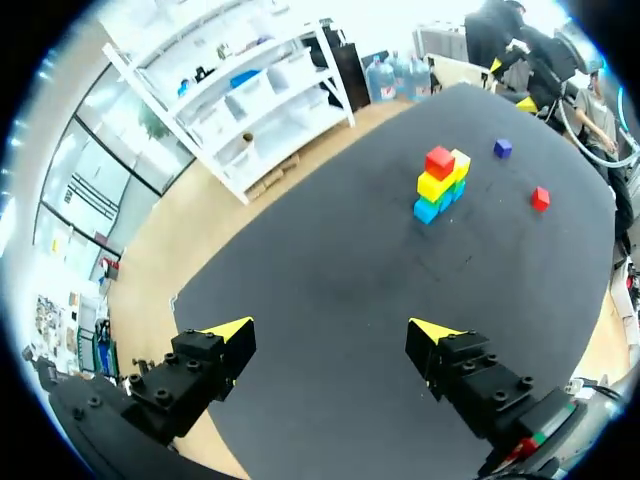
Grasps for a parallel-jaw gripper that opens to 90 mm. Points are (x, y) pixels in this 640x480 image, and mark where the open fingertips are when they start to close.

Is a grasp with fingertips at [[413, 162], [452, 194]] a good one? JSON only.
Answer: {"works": true}

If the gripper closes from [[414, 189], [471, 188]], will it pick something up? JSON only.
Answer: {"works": false, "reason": "slips"}

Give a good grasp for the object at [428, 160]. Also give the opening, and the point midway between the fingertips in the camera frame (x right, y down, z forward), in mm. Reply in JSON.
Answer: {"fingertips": [[415, 169], [469, 169]], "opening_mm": 82, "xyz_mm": [157, -104, 248]}

